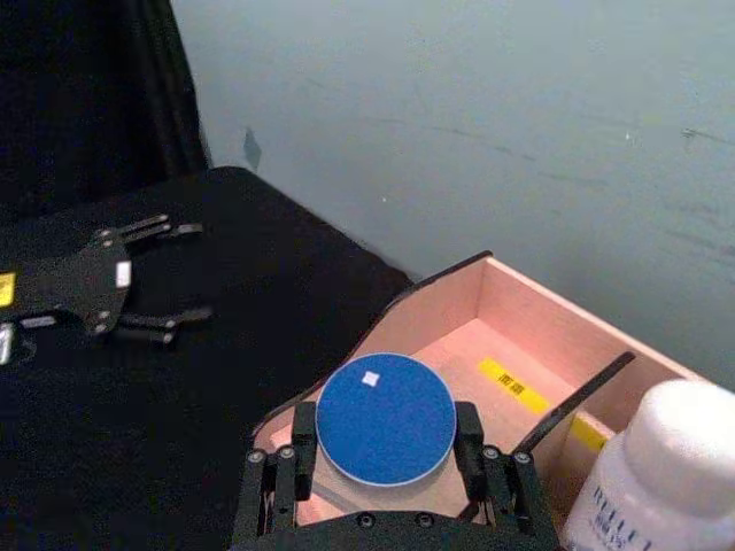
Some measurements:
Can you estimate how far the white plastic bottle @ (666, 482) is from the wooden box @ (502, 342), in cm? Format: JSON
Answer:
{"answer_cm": 18.0}
